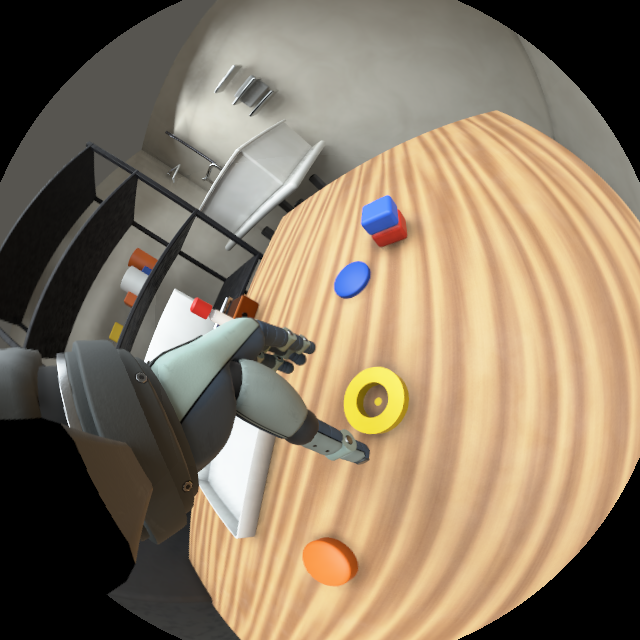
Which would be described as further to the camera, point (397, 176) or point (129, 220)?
point (129, 220)

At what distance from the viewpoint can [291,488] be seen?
21.0cm

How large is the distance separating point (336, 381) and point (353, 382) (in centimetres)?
3.8

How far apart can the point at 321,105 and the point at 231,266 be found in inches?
75.51

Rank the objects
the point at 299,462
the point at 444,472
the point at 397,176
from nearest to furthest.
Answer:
the point at 444,472, the point at 299,462, the point at 397,176

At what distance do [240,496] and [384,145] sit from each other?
87.03 inches

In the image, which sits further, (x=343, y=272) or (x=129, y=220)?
(x=129, y=220)

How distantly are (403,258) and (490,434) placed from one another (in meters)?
0.230

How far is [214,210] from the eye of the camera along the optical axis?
4.167 feet

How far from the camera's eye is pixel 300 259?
47.2cm

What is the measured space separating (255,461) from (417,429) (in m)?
0.218

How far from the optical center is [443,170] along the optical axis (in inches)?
10.57

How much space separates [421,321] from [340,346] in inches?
4.30

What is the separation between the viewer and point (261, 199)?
3.798 ft

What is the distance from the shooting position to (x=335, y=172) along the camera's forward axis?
168.0 centimetres

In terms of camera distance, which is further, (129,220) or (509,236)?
(129,220)

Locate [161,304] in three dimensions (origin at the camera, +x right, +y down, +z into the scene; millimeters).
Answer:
(-1510, -148, 1599)

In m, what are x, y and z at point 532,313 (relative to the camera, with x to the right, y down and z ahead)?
(0.191, -0.006, 0.119)

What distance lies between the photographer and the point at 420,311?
0.690ft

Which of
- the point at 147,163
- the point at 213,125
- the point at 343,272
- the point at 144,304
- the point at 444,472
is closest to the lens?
the point at 444,472

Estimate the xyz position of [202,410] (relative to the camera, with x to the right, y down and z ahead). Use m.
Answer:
(-0.035, 0.027, 0.052)

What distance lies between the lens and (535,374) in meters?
0.101

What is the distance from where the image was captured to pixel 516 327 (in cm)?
12.8
